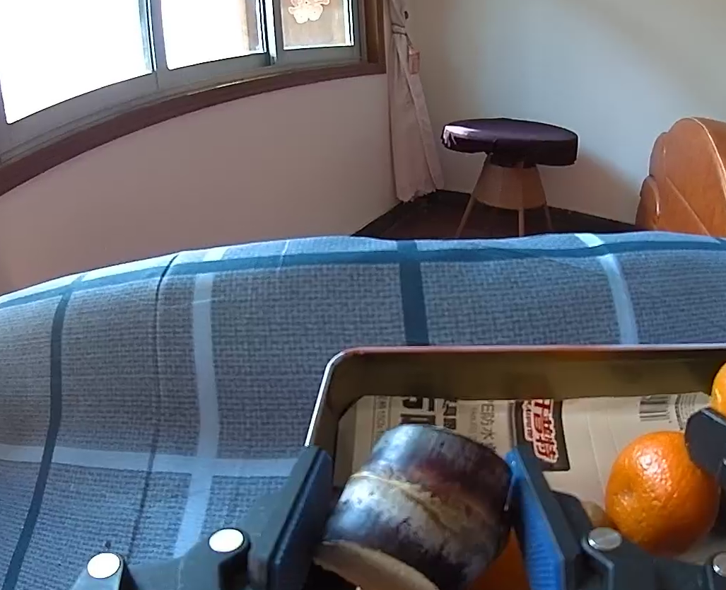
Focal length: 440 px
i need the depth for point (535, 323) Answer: 0.191 m.
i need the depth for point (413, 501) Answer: 0.081 m.
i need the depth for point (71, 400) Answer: 0.200 m.
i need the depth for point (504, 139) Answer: 1.623 m.
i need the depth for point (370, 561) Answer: 0.077 m.
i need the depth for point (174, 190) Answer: 1.194 m.
